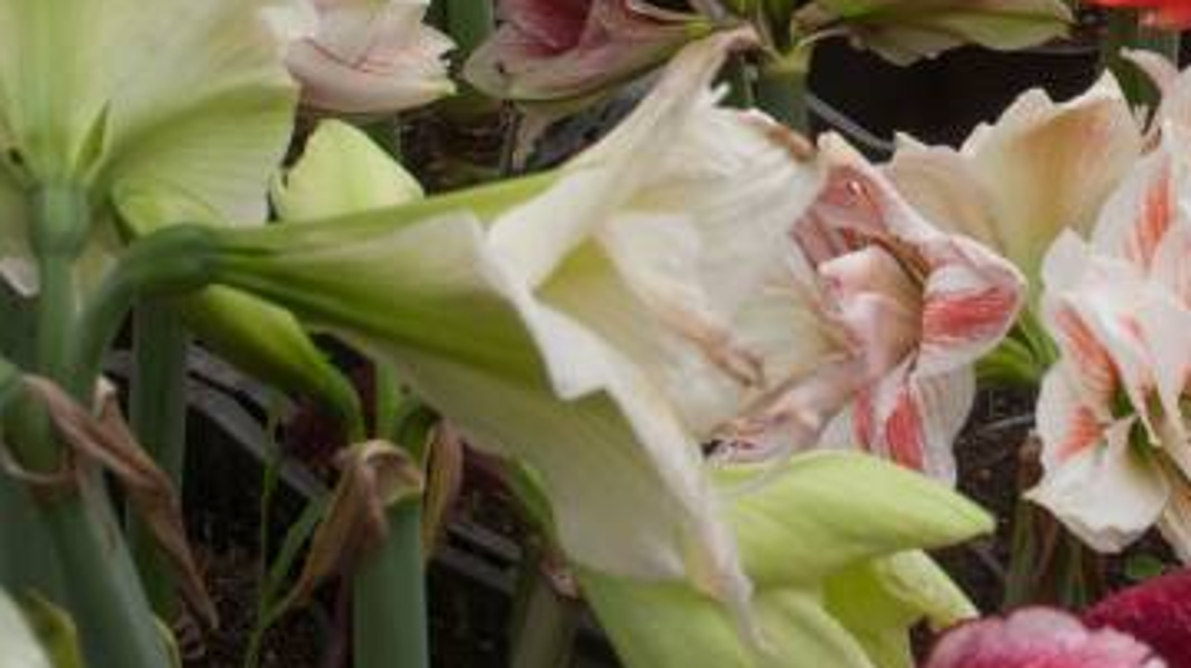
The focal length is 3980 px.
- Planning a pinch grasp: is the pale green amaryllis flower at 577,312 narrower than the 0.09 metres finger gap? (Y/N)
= N.
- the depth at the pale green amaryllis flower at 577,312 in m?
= 0.849
